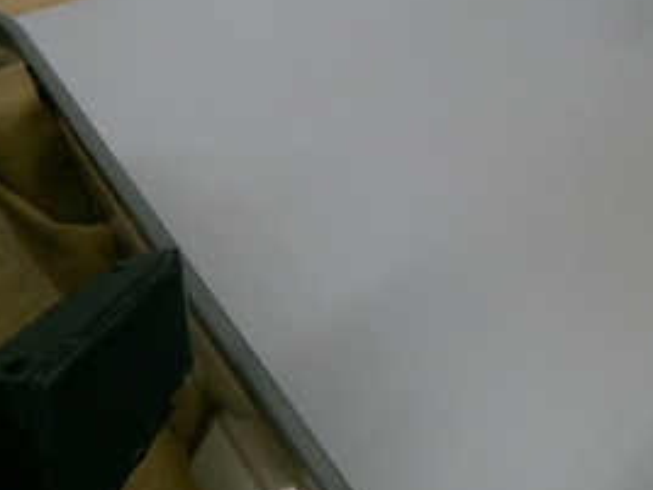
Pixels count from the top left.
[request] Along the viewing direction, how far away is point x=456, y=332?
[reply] 21.7 centimeters.
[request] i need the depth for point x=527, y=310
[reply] 22.1 centimeters.
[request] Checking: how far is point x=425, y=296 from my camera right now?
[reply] 22.7 centimeters.
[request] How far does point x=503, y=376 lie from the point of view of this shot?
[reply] 20.5 centimeters.
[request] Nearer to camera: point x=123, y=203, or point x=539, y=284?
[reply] Point x=123, y=203.
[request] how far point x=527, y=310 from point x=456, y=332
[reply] 3.4 centimeters.
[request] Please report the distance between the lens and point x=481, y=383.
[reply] 20.4 centimeters.
